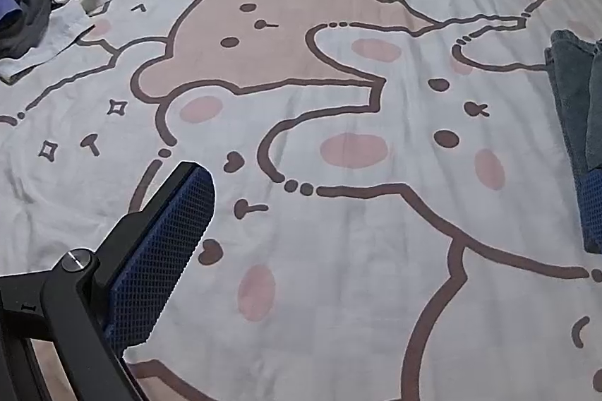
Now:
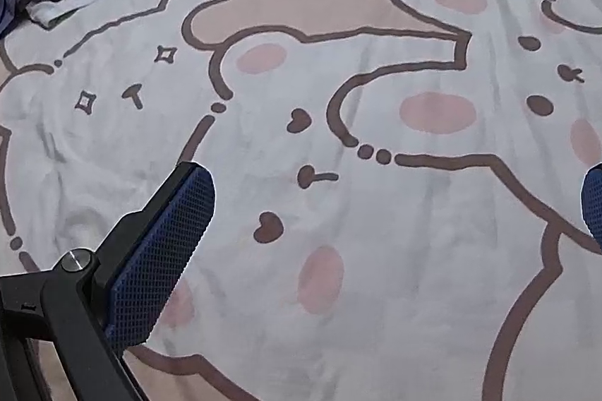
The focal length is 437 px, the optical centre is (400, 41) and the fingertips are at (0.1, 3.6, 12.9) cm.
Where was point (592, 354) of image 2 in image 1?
[503, 351]
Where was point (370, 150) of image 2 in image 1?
[295, 184]
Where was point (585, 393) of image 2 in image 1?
[499, 385]
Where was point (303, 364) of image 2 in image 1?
[247, 364]
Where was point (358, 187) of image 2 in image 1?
[286, 215]
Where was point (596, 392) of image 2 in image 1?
[510, 384]
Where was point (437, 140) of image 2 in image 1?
[354, 174]
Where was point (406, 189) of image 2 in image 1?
[328, 216]
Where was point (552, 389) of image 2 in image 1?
[468, 381]
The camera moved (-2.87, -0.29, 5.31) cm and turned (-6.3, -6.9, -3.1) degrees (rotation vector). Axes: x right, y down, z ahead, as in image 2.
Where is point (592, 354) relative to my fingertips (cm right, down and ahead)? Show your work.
Same point in image 1: (503, 351)
Lens distortion: too large to triangulate
Depth by eye ~ 19.4 cm
Right of the camera ~ 11.6 cm
Down from the camera ~ 18.9 cm
Offset = (right, down, depth) - fingertips = (11.6, 18.9, 19.4) - (0.1, 3.6, 12.9) = (11.5, 15.3, 6.5) cm
Would the fingertips close on that exact spot? no
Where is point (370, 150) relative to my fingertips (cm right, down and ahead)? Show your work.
Same point in image 1: (295, 184)
Lens distortion: too large to triangulate
Depth by eye ~ 32.1 cm
Right of the camera ~ -2.2 cm
Down from the camera ~ 8.2 cm
Offset = (right, down, depth) - fingertips = (-2.2, 8.2, 32.1) - (0.1, 3.6, 12.9) = (-2.3, 4.6, 19.2) cm
Would the fingertips close on that exact spot? no
